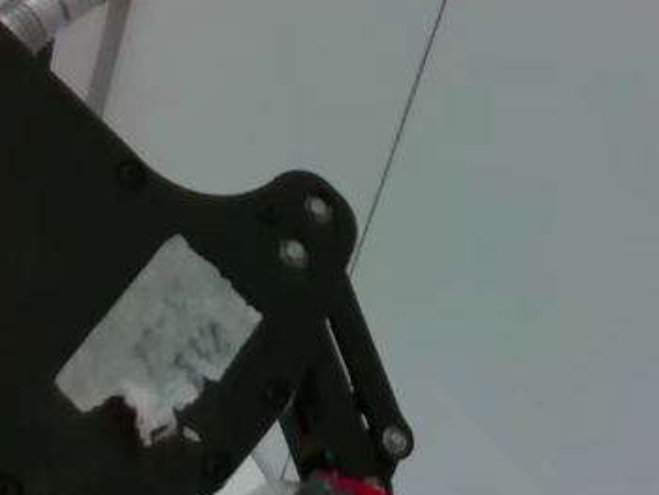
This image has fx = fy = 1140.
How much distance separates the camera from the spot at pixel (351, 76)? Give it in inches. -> Around 23.9 inches.
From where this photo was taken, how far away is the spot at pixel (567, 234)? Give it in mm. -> Around 462 millimetres.
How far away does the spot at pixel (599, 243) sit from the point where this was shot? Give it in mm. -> Around 447 millimetres.
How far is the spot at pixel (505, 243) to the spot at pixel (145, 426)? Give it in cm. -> Around 36.8 centimetres.
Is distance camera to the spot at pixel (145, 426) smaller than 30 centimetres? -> Yes.
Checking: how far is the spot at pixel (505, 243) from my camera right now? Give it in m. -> Around 0.494 metres.
